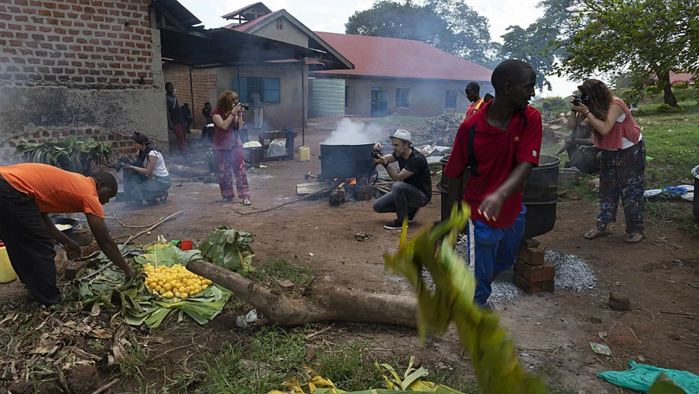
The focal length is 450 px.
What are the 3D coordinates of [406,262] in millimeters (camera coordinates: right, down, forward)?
(228, 260, 1807)

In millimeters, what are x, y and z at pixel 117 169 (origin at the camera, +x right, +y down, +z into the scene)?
(-4095, -482, 7984)

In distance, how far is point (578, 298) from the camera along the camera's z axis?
13.8 ft

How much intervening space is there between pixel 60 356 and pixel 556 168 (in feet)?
14.4

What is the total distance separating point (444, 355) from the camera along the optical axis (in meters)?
3.31

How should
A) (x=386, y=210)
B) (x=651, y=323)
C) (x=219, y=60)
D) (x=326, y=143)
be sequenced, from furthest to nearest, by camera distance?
1. (x=219, y=60)
2. (x=326, y=143)
3. (x=386, y=210)
4. (x=651, y=323)

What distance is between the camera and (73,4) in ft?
24.8

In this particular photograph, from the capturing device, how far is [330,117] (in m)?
26.6

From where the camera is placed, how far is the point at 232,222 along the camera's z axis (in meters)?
6.93

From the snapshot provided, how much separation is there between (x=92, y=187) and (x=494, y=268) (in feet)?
11.1

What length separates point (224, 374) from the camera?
3.04m

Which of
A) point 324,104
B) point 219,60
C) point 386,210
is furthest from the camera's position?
point 324,104

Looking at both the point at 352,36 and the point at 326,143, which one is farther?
the point at 352,36

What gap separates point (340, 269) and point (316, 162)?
8.21 m

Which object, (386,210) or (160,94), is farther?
(160,94)

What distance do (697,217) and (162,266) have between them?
627cm

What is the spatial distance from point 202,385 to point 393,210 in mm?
4236

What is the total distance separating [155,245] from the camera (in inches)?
205

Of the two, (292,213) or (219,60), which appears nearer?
(292,213)

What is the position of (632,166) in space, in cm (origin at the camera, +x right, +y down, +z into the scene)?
(332, -35, 529)

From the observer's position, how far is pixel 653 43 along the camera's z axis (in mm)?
6336

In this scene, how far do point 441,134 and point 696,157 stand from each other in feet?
30.1

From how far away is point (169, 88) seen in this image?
12555 mm
